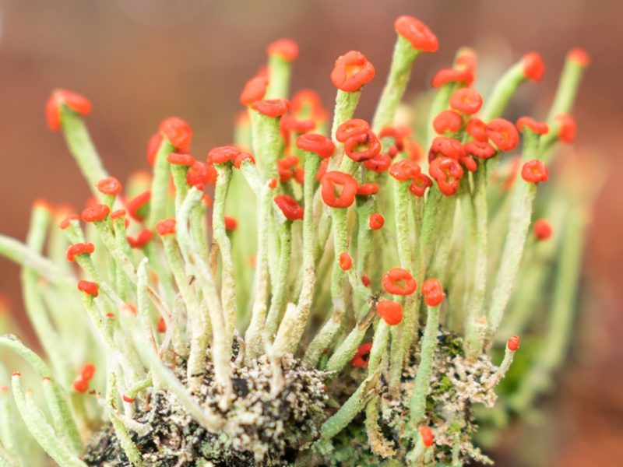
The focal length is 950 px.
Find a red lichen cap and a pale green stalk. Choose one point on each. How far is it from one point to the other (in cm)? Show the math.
Red lichen cap: at (68, 102), depth ≈ 8.8 cm
Pale green stalk: at (224, 250), depth ≈ 7.4 cm
Offset in the image plane ≈ 2.1 cm
Depth offset = 8.8 - 7.4 = 1.4 cm
Distance = √(offset in the image plane² + depth offset²) = √(2.1² + 1.4²) = 2.5 cm
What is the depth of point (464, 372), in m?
0.077
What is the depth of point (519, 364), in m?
0.105
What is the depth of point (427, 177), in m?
0.075
